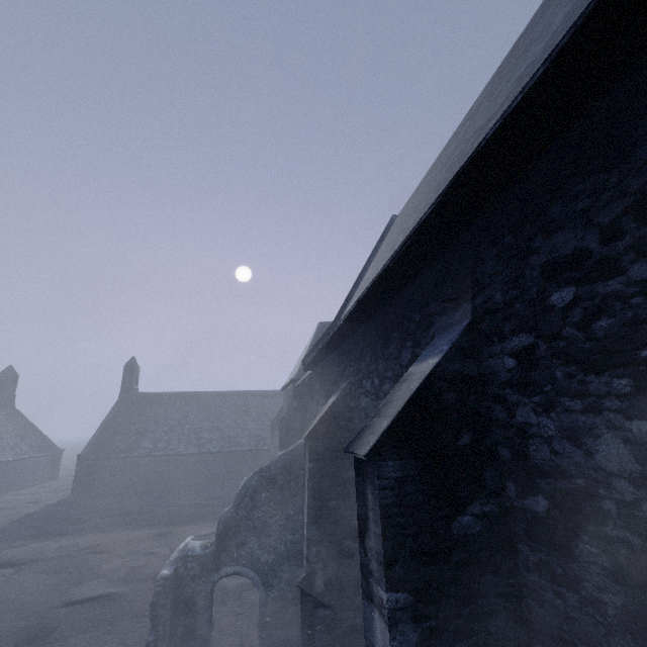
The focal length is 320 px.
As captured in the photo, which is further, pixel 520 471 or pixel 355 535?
pixel 355 535

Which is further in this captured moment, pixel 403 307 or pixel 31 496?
pixel 31 496

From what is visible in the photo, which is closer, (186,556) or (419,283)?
(419,283)

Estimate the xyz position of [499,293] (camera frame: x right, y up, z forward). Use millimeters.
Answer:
(1509, 255, 2768)

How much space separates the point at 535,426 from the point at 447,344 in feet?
3.23

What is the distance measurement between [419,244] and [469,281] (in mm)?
661

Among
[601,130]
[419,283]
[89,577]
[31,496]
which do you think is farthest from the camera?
[31,496]

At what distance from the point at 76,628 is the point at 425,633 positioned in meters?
11.6

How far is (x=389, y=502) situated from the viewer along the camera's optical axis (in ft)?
8.19

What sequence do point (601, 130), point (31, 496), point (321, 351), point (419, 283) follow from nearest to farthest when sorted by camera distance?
point (601, 130) < point (419, 283) < point (321, 351) < point (31, 496)

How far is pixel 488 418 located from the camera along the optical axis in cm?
283

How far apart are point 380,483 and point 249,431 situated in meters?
33.1

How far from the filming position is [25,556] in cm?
1412

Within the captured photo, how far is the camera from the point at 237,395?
125 feet

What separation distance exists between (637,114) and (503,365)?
178 cm

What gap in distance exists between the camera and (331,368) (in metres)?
8.99

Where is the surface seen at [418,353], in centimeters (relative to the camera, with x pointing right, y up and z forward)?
(121, -38, 415)

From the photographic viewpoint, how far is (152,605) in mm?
7453

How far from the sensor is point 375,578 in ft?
8.28

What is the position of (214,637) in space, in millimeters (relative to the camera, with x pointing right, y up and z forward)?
(-2737, -7907, 8148)

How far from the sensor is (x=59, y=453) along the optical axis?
126 ft

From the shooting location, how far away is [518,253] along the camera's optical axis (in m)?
2.58

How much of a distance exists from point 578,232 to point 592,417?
1172 mm
